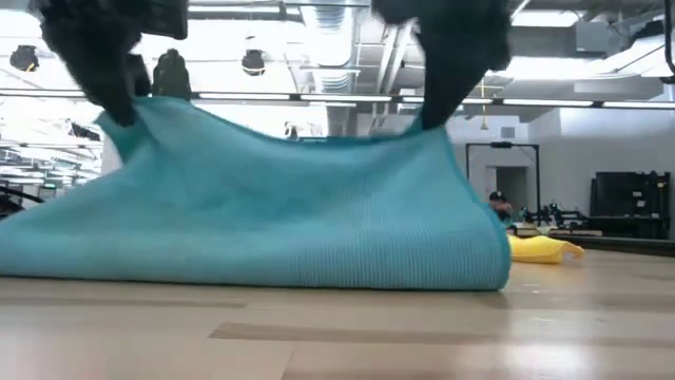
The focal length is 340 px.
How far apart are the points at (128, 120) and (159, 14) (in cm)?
10.7
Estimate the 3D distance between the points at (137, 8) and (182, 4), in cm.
4.0
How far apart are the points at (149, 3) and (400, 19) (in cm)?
22.1
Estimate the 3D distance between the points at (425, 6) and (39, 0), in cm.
30.1
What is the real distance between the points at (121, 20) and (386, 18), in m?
0.218
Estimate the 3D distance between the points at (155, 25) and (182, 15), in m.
0.028
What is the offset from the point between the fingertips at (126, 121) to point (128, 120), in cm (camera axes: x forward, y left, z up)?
-0.3, -0.3, 0.0
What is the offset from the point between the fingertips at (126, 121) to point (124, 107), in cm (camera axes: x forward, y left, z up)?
-0.4, -0.2, 1.1
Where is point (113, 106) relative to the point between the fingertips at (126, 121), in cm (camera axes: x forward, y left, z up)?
-0.7, 0.6, 1.1
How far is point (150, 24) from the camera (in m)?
0.319
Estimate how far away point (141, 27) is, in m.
0.322
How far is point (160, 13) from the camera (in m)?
0.306
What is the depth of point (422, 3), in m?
0.292
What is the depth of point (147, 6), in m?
0.298
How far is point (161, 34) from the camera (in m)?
0.341
